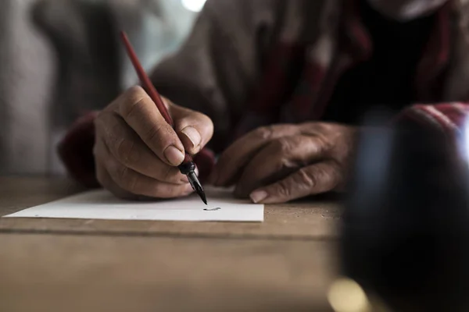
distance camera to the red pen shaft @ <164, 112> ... 55.4 centimetres
